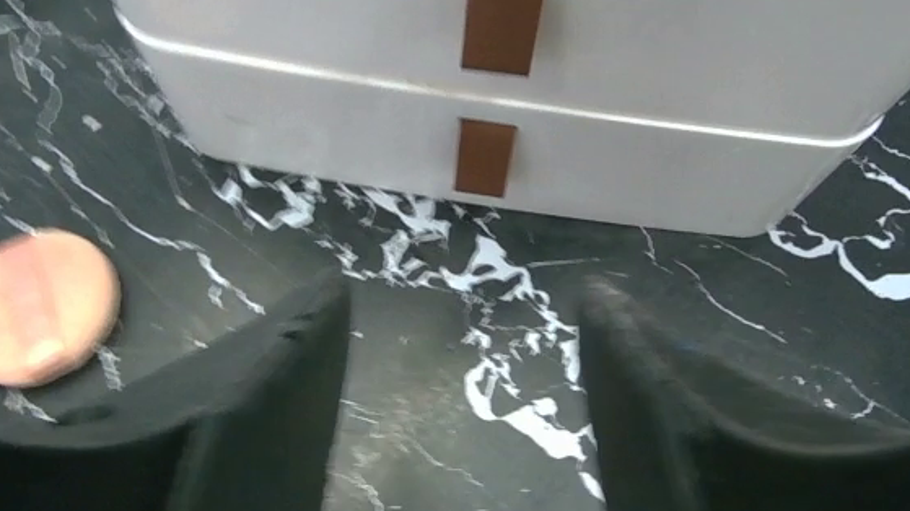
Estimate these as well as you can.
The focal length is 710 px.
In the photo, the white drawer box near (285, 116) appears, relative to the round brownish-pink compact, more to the right.
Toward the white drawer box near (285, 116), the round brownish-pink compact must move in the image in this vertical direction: up.
